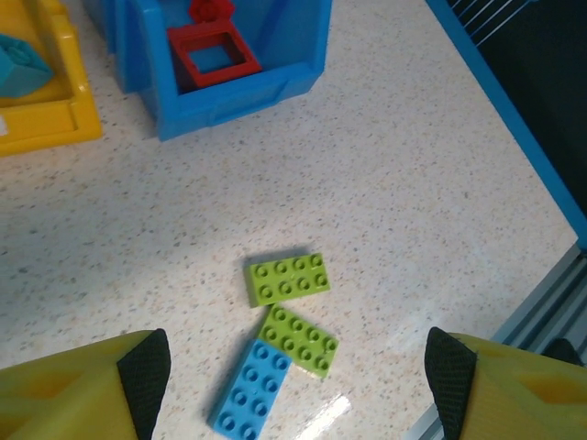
Before I pick it up, is the green brick at column 282, row 280 wider than 0.54 inches?
Answer: Yes.
How far does the camera sit from the red lego at column 188, row 38 in inches?
Answer: 12 inches.
what is distance of the blue lego at column 239, row 414 to the camera
[inches]
Answer: 9 inches.
